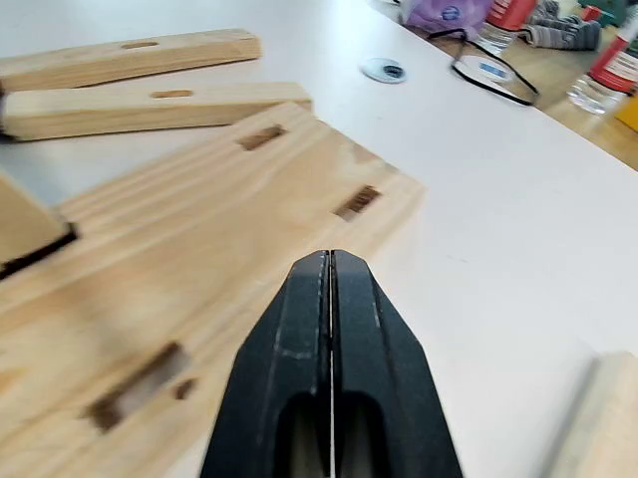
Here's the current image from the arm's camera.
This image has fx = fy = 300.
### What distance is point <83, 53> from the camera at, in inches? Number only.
9.9

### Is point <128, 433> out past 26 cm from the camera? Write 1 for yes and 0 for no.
0

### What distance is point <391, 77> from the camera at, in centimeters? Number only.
34.4

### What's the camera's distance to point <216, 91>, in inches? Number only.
9.7

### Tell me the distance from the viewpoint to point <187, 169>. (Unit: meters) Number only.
0.185

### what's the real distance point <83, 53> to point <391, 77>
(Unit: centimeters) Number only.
29.4

